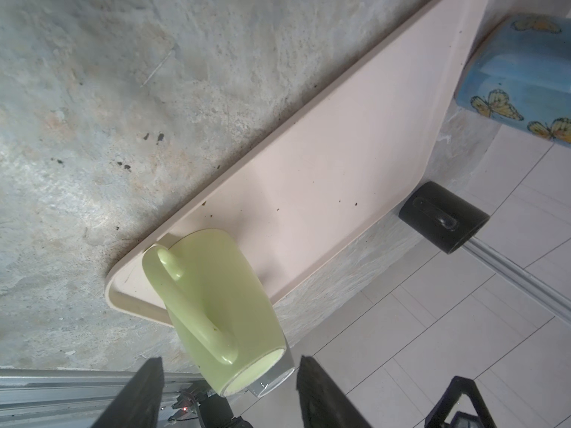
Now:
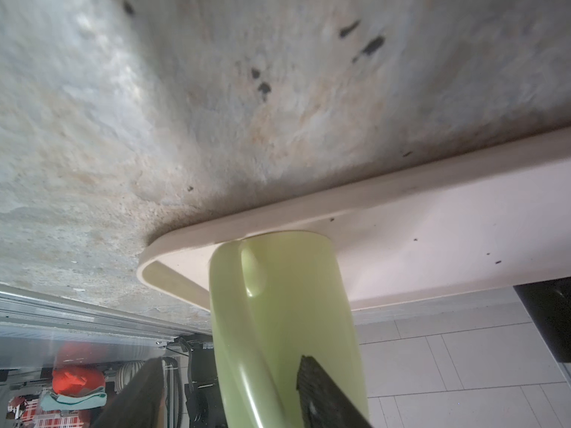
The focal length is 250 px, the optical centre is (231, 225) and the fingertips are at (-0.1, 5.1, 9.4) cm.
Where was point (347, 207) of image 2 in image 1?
[201, 199]
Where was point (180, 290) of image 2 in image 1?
[144, 311]
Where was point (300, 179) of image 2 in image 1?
[175, 200]
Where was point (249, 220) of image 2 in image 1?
[157, 232]
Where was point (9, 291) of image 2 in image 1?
[14, 374]
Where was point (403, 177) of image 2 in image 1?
[219, 177]
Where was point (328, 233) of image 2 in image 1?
[219, 226]
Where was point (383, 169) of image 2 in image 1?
[213, 178]
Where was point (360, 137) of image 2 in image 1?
[187, 168]
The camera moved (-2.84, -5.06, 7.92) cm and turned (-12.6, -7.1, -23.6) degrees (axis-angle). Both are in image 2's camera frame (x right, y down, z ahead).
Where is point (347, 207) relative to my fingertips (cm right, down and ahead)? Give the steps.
Match in image 1: (201, 199)
Lens distortion: small
Without the rotation = (201, 199) rotated by (12.6, 7.1, 23.6) degrees = (256, 139)
Shift in x = 256 - 347 = -91 px
Pixels from centre = 256 - 231 = 25 px
Depth = (focal length × move right - pixels from centre × move ahead) / shift = (250 × (-2.84) - 25 × 7.92) / (-91) = (-710 - 198) / (-91) = -908 / (-91) = 10.0 cm
Right of the camera = (x - centre x) × depth / focal length = (347 - 231) × 10.0 / 250 = 4.6 cm
Down from the camera = (y - centre y) × depth / focal length = (207 - 225) × 10.0 / 250 = -0.7 cm
Offset = (right, down, depth) - fingertips = (4.6, -0.7, 10.0) - (-0.1, 5.1, 9.4) = (4.7, -5.8, 0.6) cm
Between the fingers? no
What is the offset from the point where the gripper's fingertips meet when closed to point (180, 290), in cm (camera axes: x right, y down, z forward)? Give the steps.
Match in image 1: (144, 311)
Lens distortion: small
Without the rotation = (144, 311) rotated by (12.6, 7.1, 23.6) degrees = (165, 220)
Shift in y = 220 - 290 = -70 px
Pixels from centre = 220 - 225 = -5 px
Depth = (focal length × move down - pixels from centre × move ahead) / shift = (250 × (-5.06) - (-5) × 7.92) / (-70) = (-1265 - (-39.6)) / (-70) = -1225.4 / (-70) = 17.5 cm
Right of the camera ≈ -3.5 cm
Down from the camera ≈ 4.1 cm
Offset = (right, down, depth) - fingertips = (-3.5, 4.1, 17.5) - (-0.1, 5.1, 9.4) = (-3.4, -1.0, 8.1) cm
Between the fingers? no
